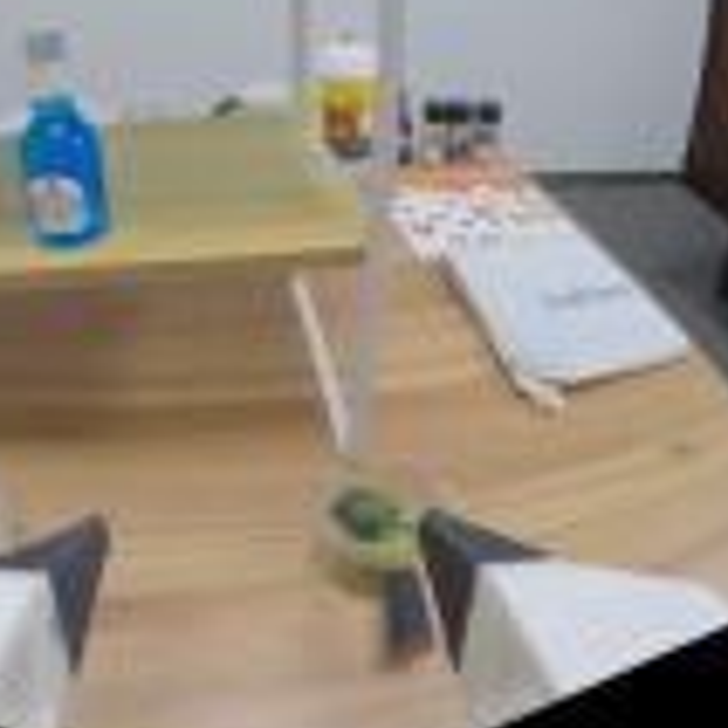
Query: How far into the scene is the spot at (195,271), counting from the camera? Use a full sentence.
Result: In this image, the depth of the spot at (195,271) is roughly 10.2 in.
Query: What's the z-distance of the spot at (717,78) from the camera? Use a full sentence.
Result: Looking through the camera, the spot at (717,78) is about 88.0 in away.
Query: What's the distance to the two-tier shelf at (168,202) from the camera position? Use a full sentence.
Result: From where the picture was taken, the two-tier shelf at (168,202) is about 11.5 in away.
